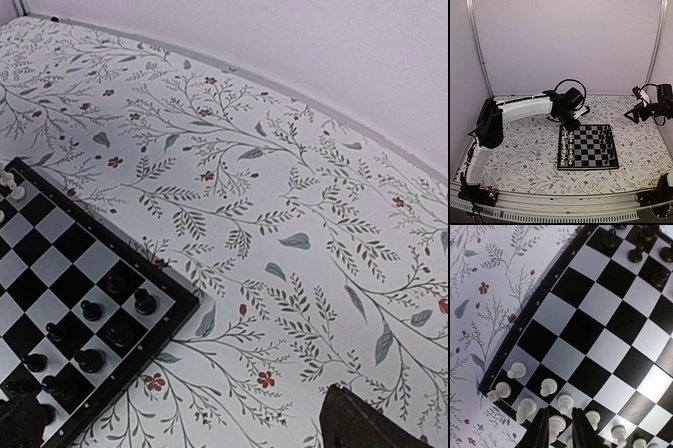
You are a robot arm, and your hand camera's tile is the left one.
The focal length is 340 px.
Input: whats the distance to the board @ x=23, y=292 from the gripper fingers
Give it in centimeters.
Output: 24.1
